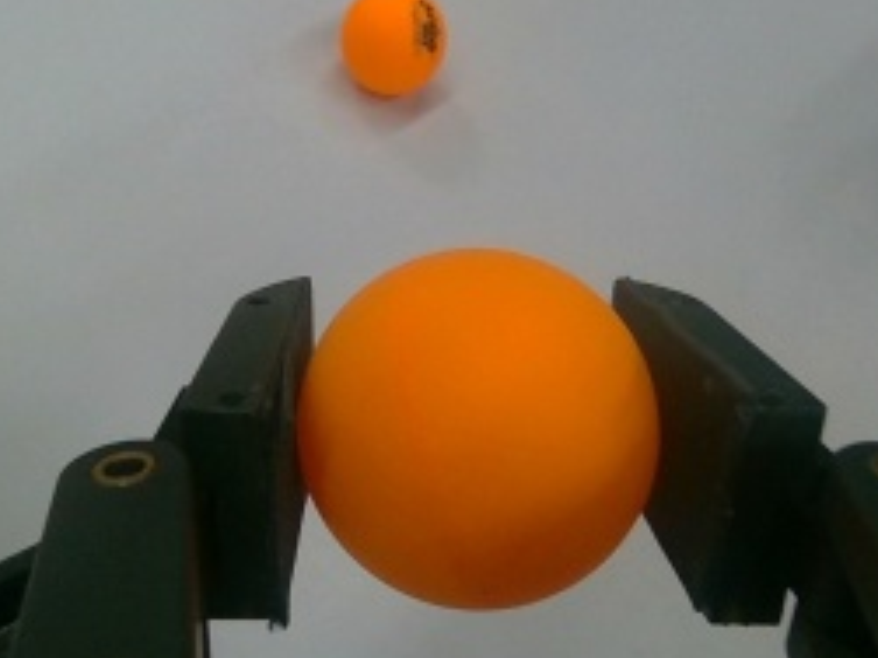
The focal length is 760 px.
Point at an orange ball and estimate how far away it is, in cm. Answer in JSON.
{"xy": [393, 40], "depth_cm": 27.2}
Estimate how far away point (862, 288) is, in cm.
29.9
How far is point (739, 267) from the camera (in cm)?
29.3
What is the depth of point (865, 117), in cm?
34.1
